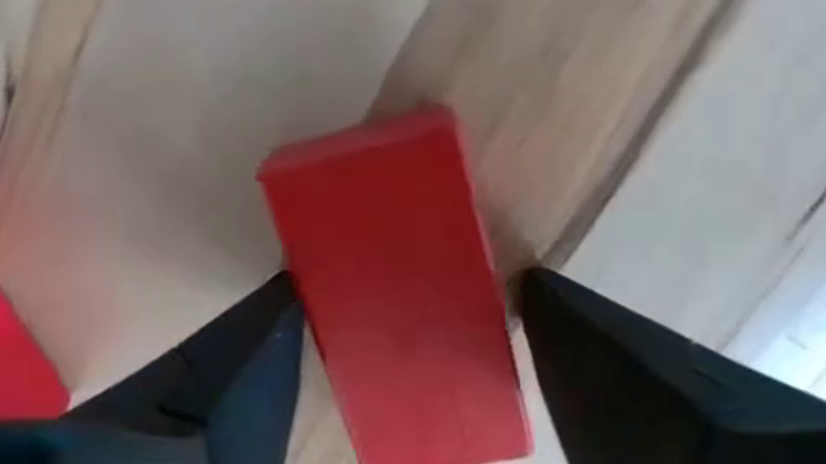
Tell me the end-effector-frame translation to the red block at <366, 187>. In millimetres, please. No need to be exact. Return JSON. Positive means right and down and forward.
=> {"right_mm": -11, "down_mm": -26, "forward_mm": -14}
